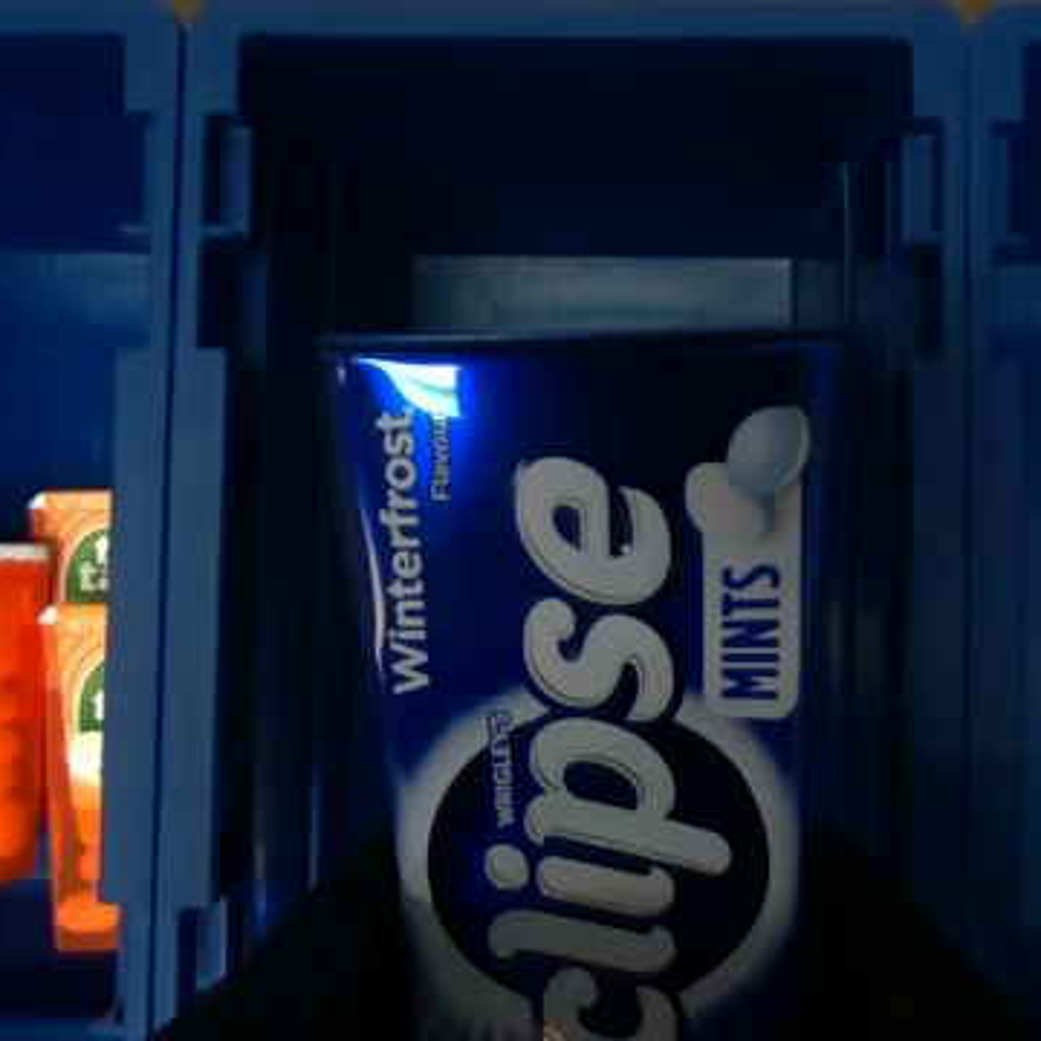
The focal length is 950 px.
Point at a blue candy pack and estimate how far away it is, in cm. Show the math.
Position in the image: (588, 475)
Edges: (377, 692), (808, 687)
Size in pixels = sqrt((808 - 377)^2 + (692 - 687)^2) = 431 px
Real size ≈ 3.2 cm
Distance = focal length * real size / size in pixels = 950 * 3.2 / 431 = 7.1 cm
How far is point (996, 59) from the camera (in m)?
0.119
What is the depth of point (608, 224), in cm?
18.1
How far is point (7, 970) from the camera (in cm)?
17.8
